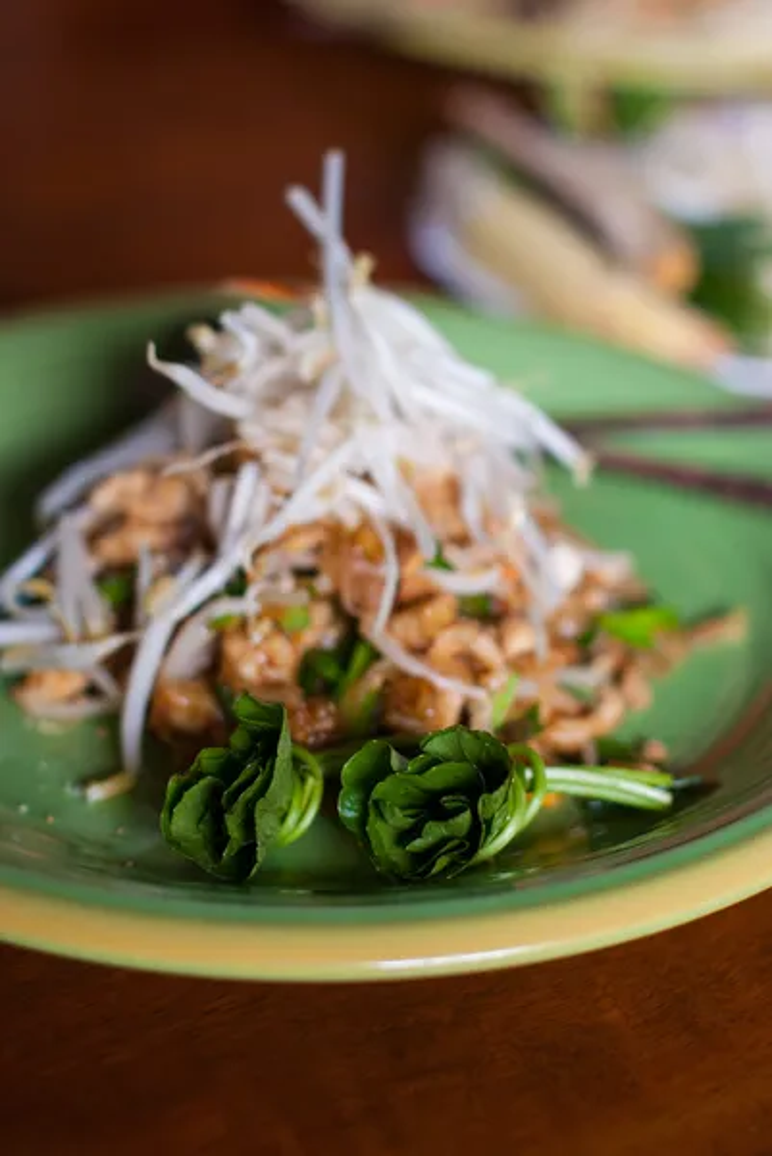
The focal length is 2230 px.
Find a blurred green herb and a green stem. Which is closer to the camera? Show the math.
Blurred green herb: pixel (640, 625), depth ≈ 62.1 cm
Green stem: pixel (613, 787), depth ≈ 54.1 cm
Comparison: 54.1 < 62.1
Closer to the camera: green stem
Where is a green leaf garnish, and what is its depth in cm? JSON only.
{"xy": [466, 800], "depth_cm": 50.8}
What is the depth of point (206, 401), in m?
0.60
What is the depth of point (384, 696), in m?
0.57
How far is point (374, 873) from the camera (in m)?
0.52
